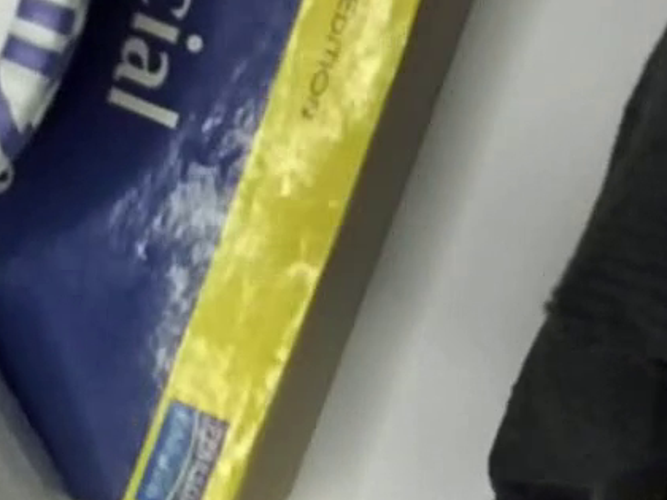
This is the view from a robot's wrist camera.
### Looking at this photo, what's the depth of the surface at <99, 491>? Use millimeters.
Roughly 268 mm

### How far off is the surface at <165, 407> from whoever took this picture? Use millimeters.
Roughly 263 mm

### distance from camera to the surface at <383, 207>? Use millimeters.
Roughly 278 mm

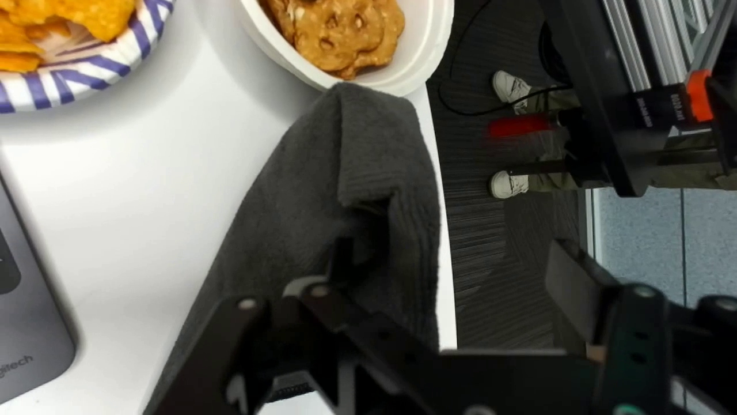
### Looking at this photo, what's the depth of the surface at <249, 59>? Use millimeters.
Roughly 245 mm

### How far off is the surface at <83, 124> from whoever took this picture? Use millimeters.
Roughly 197 mm

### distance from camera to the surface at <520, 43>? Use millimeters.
Roughly 1711 mm

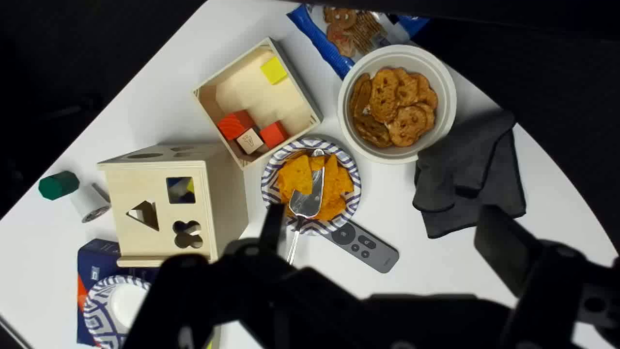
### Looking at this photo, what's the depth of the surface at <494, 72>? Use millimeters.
Roughly 1213 mm

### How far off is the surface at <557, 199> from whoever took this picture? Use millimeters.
Roughly 531 mm

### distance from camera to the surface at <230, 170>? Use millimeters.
Roughly 521 mm

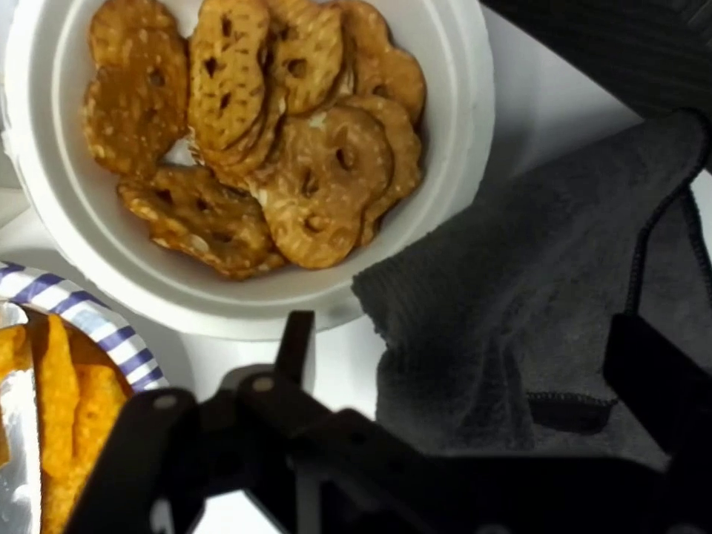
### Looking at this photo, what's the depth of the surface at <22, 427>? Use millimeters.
Roughly 211 mm

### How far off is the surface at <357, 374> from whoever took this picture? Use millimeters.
Roughly 236 mm

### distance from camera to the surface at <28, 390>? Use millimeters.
Roughly 209 mm

